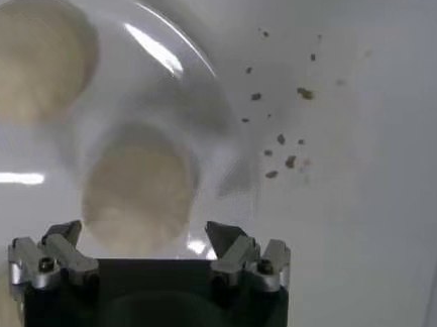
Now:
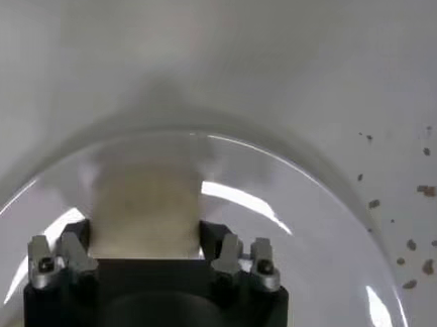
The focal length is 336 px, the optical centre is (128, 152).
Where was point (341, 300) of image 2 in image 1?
[205, 173]
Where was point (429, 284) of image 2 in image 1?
[288, 177]
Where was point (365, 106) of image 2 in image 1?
[269, 2]
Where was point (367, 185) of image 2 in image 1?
[255, 78]
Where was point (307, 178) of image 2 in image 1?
[192, 49]
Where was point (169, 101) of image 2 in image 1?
out of view
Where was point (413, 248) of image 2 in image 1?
[281, 143]
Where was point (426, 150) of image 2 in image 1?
[314, 56]
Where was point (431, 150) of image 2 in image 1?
[318, 57]
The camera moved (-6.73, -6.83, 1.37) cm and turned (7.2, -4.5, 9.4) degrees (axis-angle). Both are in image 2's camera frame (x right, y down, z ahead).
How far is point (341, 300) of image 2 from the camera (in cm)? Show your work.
In image 1: (205, 173)
Lens distortion: small
Corrected for the turn = (205, 173) rotated by (-7.2, 4.5, -9.4) degrees = (241, 201)
Disparity in x = 241 - 341 = -100 px
Pixels from centre = 241 - 128 = 113 px
Depth = (focal length · move right - pixels from centre · move ahead) / disparity = (336 · (-6.73) - 113 · 1.37) / (-100) = (-2261.28 - 154.81) / (-100) = -2416.09 / (-100) = 24.2 cm
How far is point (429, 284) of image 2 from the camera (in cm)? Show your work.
In image 1: (288, 177)
Lens distortion: small
Corrected for the turn = (288, 177) rotated by (-7.2, 4.5, -9.4) degrees = (330, 191)
Disparity in x = 330 - 429 = -99 px
Pixels from centre = 330 - 128 = 202 px
Depth = (focal length · move right - pixels from centre · move ahead) / disparity = (336 · (-6.73) - 202 · 1.37) / (-99) = (-2261.28 - 276.74) / (-99) = -2538.02 / (-99) = 25.6 cm
